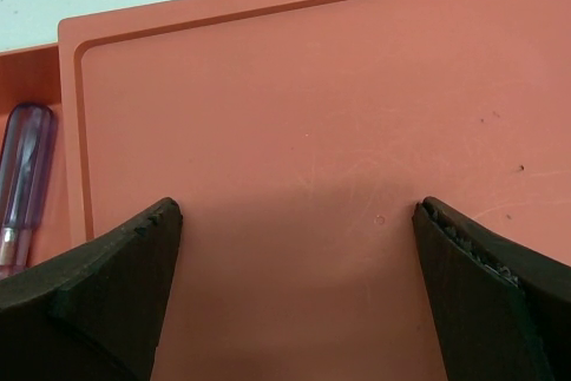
How far must I translate sideways so my jaws align with the red-handled screwdriver near 18,175?
Left by 0.12 meters

can u tell if the orange-red tray near 332,87 is left or right of gripper
Right

i need the depth for the orange-red tray near 332,87
0.16 meters

How far ahead of your fingertips is the red-handled screwdriver near 18,175, counting only the way the gripper faces?
0.04 meters

